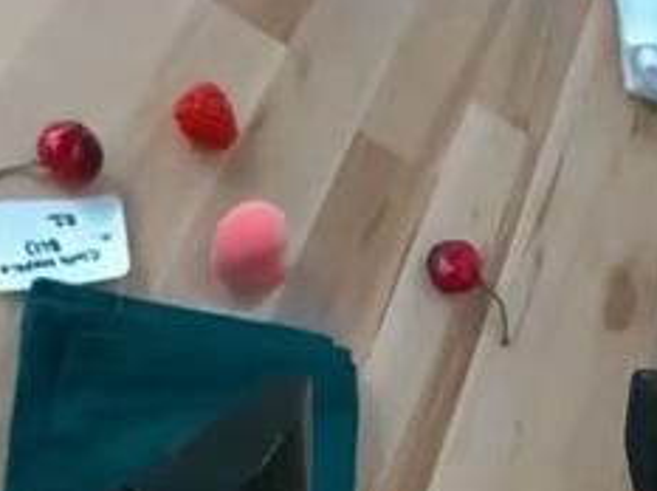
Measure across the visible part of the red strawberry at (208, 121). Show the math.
True span ≈ 2.7 cm
Edges: (192, 89), (222, 150)
Span in pixels = √((222 - 192)² + (150 - 89)²) = 68 px
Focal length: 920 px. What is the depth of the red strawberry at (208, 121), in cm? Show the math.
Depth = focal length × true span / span in pixels = 920 × 2.7 / 68 = 36.5 cm
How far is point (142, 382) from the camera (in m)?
0.324
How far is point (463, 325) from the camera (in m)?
0.405
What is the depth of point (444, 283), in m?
0.397
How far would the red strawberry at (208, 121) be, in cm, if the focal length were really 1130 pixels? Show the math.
Depth = focal length × true span / span in pixels = 1130 × 2.7 / 68 = 44.9 cm
